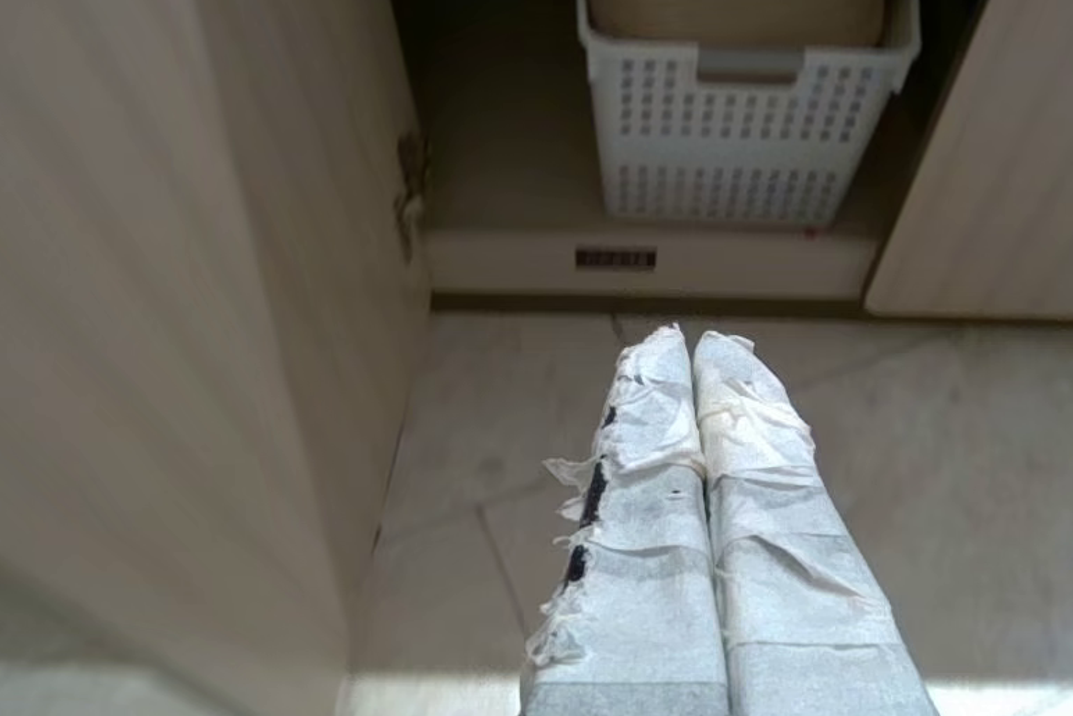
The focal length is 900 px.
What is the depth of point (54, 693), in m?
0.693
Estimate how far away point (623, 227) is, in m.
0.830
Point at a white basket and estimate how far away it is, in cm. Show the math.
Location: (733, 128)
Edges: (593, 113), (911, 63)
Size in pixels = sqrt((911 - 593)^2 + (113 - 63)^2) = 322 px
Real size ≈ 24.4 cm
Depth = focal length * real size / size in pixels = 900 * 24.4 / 322 = 68.2 cm
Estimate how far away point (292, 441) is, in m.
0.519
